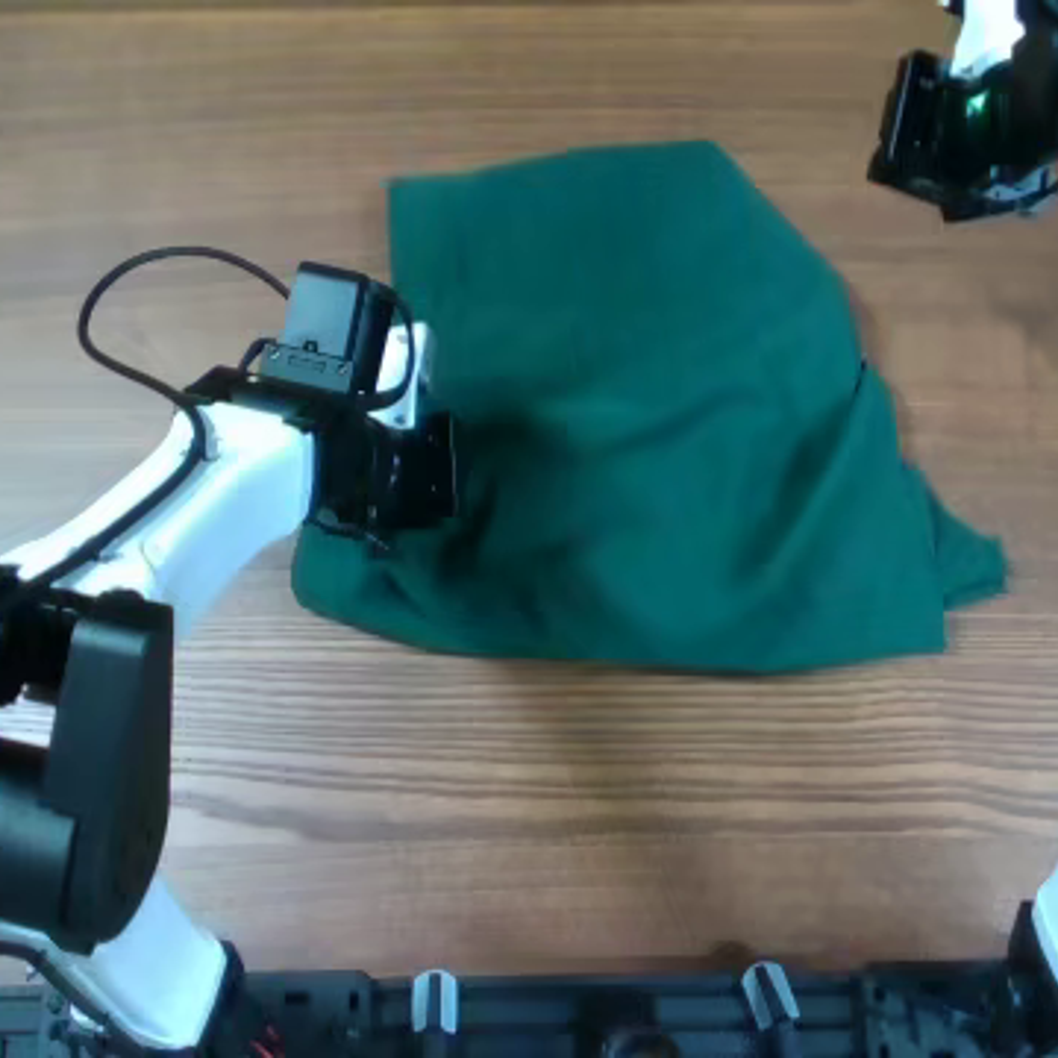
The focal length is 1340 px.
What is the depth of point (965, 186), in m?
0.747
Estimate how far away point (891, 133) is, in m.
0.733
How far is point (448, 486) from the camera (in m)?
0.809
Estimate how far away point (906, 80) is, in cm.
73.4
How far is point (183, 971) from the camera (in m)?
0.644
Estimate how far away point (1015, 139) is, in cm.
68.1
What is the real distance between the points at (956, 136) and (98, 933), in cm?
57.0
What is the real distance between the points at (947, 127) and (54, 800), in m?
0.559
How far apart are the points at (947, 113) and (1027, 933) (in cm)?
44.1
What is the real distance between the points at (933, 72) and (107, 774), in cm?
56.6
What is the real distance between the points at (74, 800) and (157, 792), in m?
0.039
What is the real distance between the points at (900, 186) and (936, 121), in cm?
3.9
